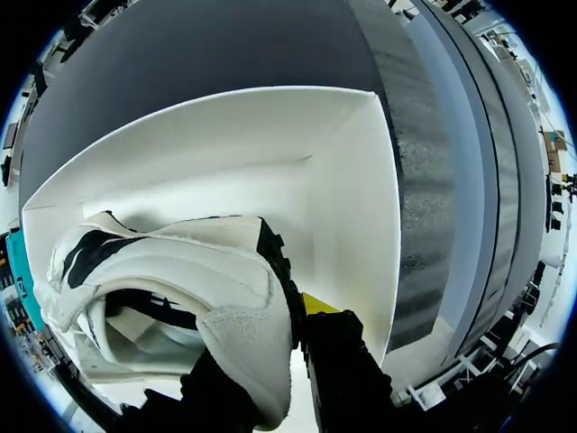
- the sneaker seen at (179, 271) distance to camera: 67mm.
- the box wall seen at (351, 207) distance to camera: 99mm.
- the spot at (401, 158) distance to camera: 199mm.
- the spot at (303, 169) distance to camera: 192mm.
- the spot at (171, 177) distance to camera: 173mm.
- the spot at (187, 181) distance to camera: 187mm.
